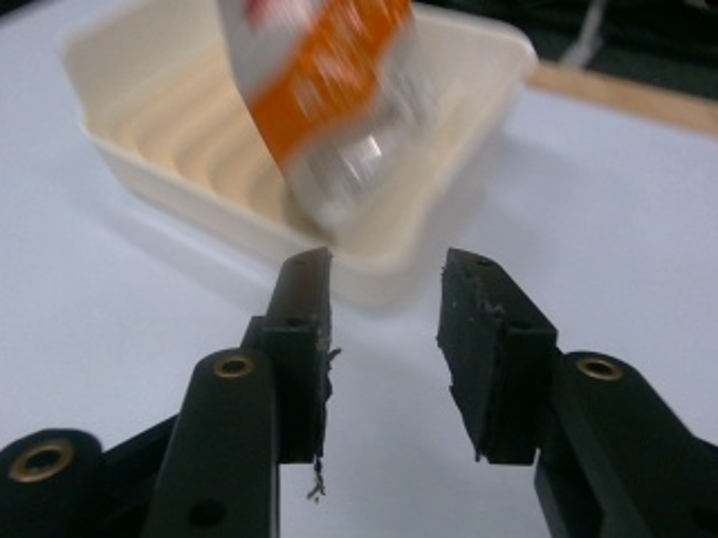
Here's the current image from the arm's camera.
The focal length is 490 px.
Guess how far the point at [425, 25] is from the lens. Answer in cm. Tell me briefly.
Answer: Close to 27.3cm.
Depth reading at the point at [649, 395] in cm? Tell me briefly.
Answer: 6.6cm or so.
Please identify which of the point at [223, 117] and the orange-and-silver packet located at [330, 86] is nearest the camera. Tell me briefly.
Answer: Looks like the orange-and-silver packet located at [330, 86].
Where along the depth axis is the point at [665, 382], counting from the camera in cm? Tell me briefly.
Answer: Estimated at 23.3cm.
